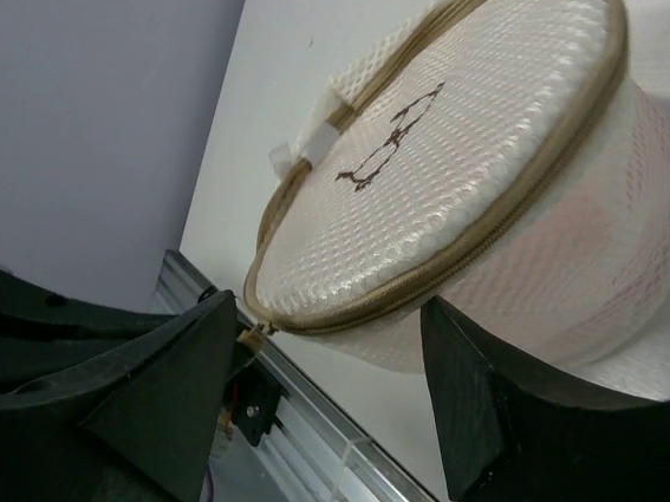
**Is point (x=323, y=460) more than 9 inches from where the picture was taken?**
Yes

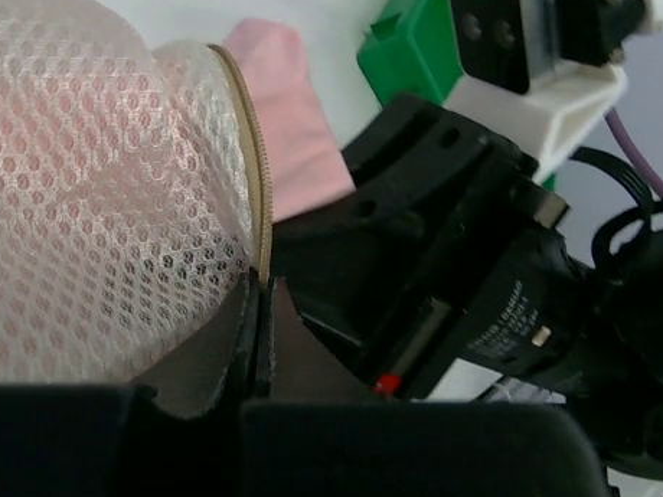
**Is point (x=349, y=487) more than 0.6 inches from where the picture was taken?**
Yes

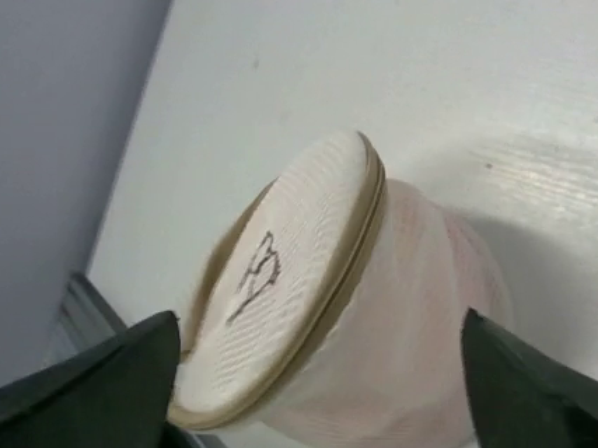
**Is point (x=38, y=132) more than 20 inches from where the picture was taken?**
Yes

